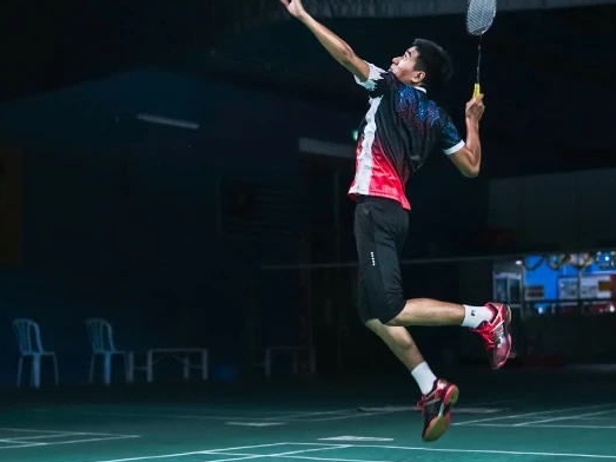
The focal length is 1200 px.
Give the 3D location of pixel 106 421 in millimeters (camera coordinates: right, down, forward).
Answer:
(-1429, 1349, 8485)

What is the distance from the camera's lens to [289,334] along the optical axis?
17.8m

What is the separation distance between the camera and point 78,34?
9.18 metres

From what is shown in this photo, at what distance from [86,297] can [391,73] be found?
1047 cm

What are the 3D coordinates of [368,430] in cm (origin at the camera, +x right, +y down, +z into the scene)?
(37, 123, 739)

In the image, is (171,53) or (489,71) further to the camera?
(489,71)

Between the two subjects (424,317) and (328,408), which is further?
(328,408)

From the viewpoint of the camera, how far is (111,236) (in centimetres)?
1531

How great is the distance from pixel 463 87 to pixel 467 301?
666cm

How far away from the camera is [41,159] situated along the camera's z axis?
14.5 m

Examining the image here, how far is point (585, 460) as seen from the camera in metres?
5.53

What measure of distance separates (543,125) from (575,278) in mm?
4125

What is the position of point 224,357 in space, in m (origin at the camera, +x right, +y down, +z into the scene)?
(-1.18, 1.78, 16.85)

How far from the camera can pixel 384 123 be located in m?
4.96

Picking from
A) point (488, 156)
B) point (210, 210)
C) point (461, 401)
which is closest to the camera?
point (461, 401)

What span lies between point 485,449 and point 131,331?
9.96 metres

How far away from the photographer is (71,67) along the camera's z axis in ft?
31.0

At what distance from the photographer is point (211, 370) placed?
16.5m

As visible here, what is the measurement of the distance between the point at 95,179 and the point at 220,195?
2151mm

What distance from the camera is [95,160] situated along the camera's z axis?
15.1 metres

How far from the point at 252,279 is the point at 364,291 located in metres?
12.2

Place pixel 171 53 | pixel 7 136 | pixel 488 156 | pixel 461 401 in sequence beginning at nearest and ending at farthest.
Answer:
1. pixel 171 53
2. pixel 461 401
3. pixel 7 136
4. pixel 488 156

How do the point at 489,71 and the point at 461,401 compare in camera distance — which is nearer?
the point at 461,401
